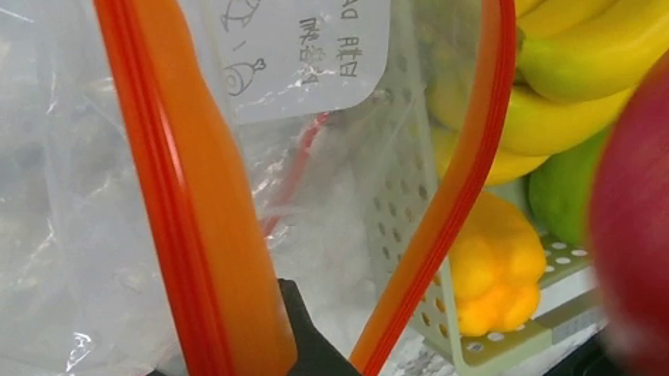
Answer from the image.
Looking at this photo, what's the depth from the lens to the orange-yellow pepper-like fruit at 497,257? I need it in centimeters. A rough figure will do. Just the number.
26
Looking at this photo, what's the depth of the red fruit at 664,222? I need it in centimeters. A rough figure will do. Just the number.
9
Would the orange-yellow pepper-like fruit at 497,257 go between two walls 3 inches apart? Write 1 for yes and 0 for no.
1
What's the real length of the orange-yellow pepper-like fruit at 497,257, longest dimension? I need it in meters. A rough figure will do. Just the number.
0.07
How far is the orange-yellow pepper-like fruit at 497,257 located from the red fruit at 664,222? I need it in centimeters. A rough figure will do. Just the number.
18
